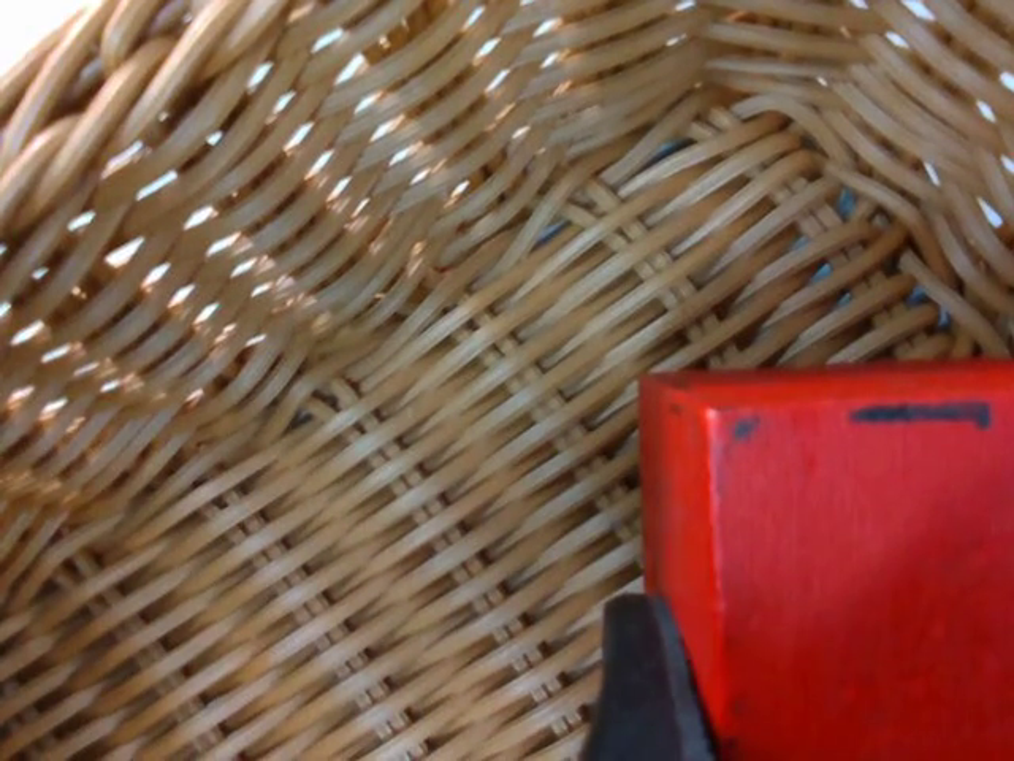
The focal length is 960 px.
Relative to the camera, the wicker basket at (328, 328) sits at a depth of 0.144 m.
